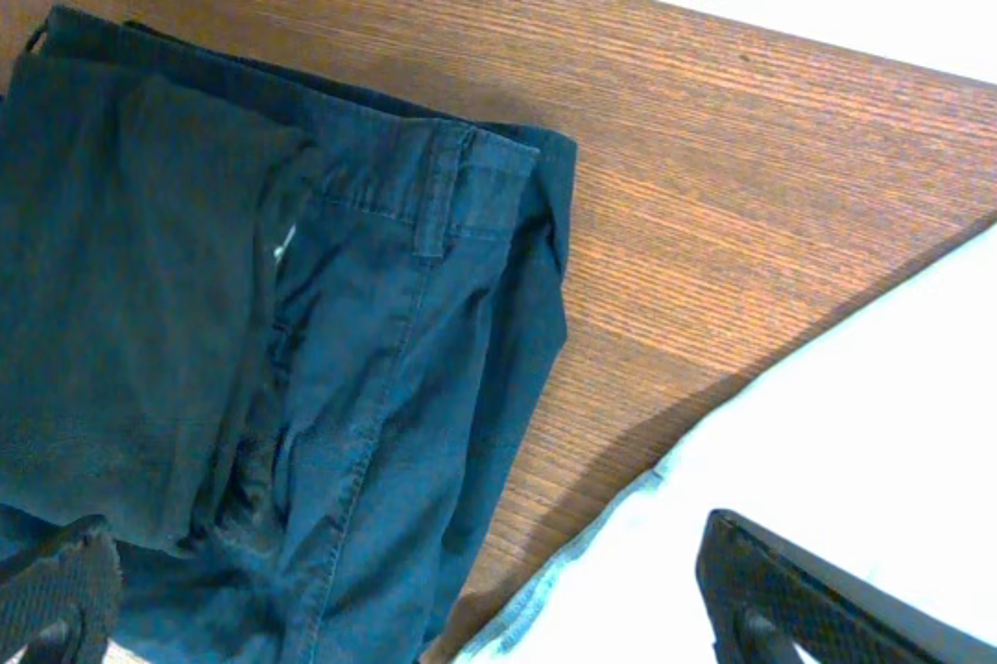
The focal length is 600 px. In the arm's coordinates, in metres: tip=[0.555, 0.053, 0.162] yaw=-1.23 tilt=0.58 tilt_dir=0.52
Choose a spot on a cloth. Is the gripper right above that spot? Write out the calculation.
Cloth: pixel (844, 452)
Going straight down, the gripper lands at: (451, 465)
Offset right in the image ≈ 0.155 m
Offset up in the image ≈ 0.004 m
Image right, in the arm's axes = (cos(yaw), sin(yaw)) = (cos(-1.23), sin(-1.23)) = (0.334, -0.942)
Image up, in the arm's axes = (-sin(yaw), cos(yaw)) = (0.942, 0.334)
Move = offset right · image right + offset up · image up = 0.155 · (0.334, -0.942) + 0.004 · (0.942, 0.334) = (0.056, -0.145) m
New position = tip + move = (0.555, 0.053) + (0.056, -0.145) = (0.611, -0.092) m
Length of the move = √(0.056² + (-0.145)²) = 0.155 m
Lined up (within 0.02 m)? 0.155 ≥ 0.02, so no
